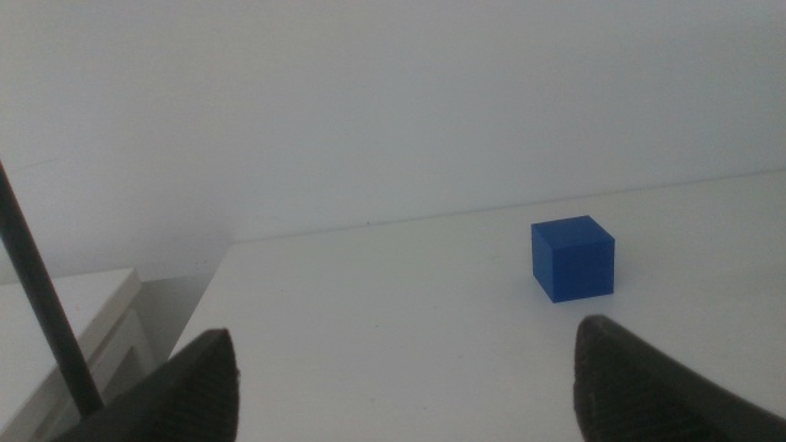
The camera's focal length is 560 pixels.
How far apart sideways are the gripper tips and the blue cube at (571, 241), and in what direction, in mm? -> right: 134 mm
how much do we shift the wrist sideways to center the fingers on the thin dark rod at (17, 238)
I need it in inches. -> left: 9.7 in
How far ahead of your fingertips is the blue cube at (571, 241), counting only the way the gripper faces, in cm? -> 29.3 cm
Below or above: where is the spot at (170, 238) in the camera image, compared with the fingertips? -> above
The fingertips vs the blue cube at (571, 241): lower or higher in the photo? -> lower
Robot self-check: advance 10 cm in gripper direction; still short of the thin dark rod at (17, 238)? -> yes
